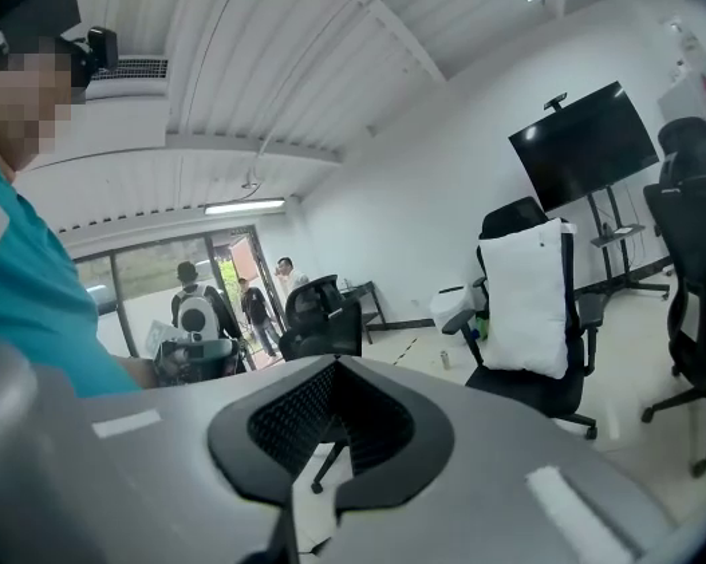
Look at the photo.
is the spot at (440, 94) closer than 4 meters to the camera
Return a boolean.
True
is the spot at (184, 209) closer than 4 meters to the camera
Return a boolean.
True
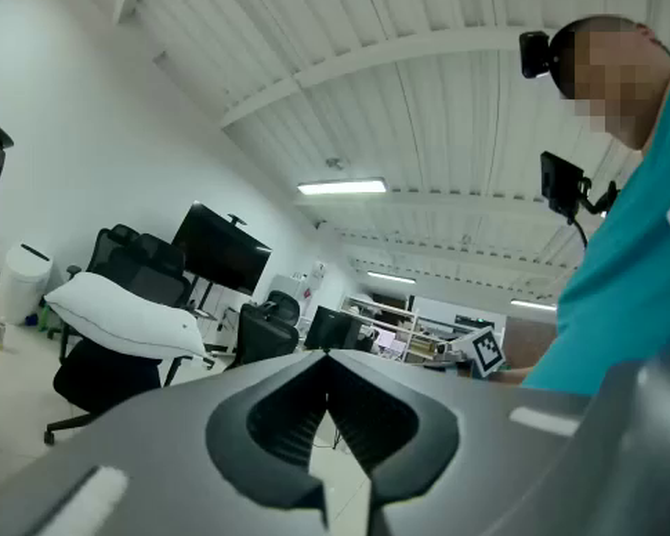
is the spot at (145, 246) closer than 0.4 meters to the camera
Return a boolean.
False
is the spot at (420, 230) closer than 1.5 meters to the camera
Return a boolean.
False
